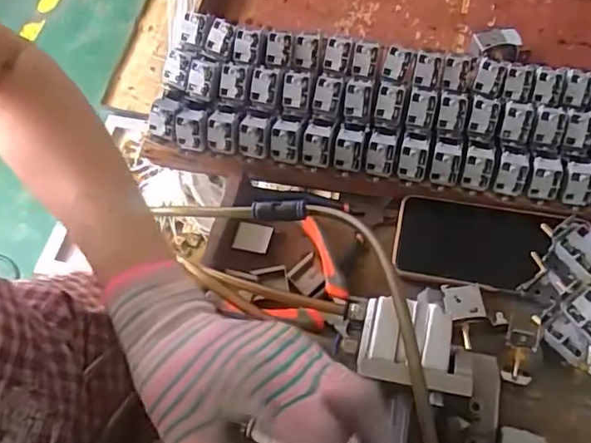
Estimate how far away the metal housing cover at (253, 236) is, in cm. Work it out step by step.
Edges: (235, 234), (270, 242)
Physical size ≈ 3.1 cm
Apparent size = sqrt((270 - 235)^2 + (242 - 234)^2) = 36 px
Focal length ≈ 570 px
Depth = focal length * physical size / apparent size = 570 * 3.1 / 36 = 49.1 cm
